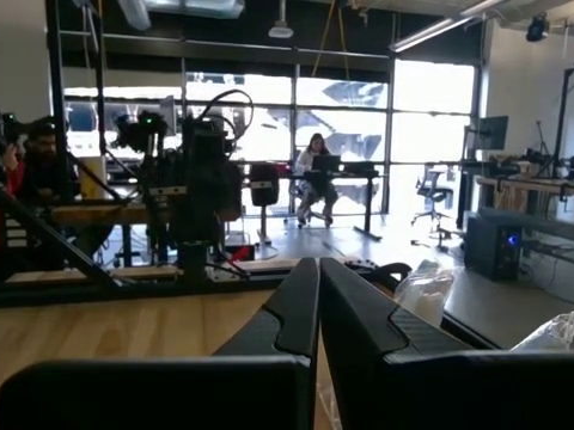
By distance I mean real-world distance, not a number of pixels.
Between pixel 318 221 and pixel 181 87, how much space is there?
2.164 meters

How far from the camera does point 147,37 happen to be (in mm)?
4108

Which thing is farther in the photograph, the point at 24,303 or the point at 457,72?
the point at 457,72

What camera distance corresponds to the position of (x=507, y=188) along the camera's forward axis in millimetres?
3467

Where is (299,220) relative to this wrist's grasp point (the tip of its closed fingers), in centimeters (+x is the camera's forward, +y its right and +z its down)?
(437.4, 13.3, 4.2)

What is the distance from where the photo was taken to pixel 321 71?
4549 mm

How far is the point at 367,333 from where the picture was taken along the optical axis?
2.51 inches

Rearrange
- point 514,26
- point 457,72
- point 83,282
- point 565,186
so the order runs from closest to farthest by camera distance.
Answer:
point 83,282 → point 565,186 → point 514,26 → point 457,72

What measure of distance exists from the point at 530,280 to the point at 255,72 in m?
3.429

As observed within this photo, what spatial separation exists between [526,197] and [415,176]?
1489 millimetres

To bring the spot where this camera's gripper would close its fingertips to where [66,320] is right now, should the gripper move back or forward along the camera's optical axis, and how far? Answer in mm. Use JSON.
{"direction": "forward", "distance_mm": 473}

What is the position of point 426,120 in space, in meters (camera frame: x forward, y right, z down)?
(4.817, 1.737, -1.187)

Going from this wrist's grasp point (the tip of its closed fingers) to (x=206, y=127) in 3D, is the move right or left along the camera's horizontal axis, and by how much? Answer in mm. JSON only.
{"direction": "left", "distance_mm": 129}

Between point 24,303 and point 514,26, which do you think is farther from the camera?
point 514,26

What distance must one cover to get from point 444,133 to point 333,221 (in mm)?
1841

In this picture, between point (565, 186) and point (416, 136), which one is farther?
point (416, 136)

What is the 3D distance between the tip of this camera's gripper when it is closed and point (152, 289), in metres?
0.631

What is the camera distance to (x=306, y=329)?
66mm

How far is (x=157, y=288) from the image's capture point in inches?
26.81

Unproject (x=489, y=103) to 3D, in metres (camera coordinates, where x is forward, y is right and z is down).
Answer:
(4.468, 2.357, -1.301)

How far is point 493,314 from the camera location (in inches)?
98.69

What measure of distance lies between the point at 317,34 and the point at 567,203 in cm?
308.8

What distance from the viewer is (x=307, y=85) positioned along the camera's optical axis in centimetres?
455.1

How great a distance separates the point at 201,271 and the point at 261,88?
13.327 feet

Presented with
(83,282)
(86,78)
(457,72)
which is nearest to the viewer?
(83,282)

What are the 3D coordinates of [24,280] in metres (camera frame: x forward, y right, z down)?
(0.722, -0.490, 0.122)

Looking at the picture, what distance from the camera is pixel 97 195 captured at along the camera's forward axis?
174.4 centimetres
